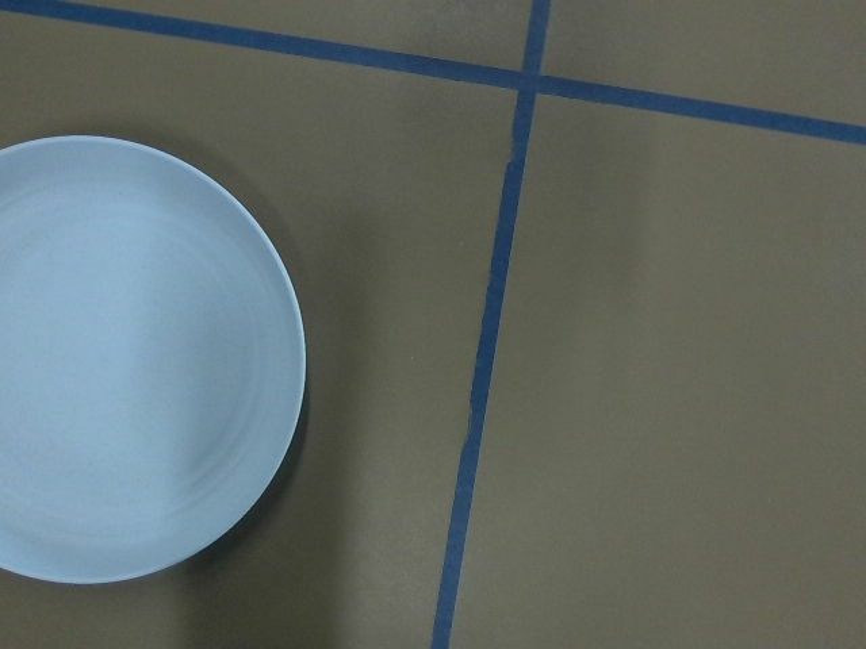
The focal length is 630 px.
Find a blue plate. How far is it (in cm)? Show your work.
Location: (127, 357)
Edge pixels: (152, 149), (152, 572)
Size in pixels = 572 − 149 = 423 px
True size ≈ 21.9 cm
Depth = focal length × true size / size in pixels = 630 × 21.9 / 423 = 32.6 cm
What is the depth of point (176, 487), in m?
0.34
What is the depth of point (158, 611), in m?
0.35
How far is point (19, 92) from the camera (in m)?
0.34
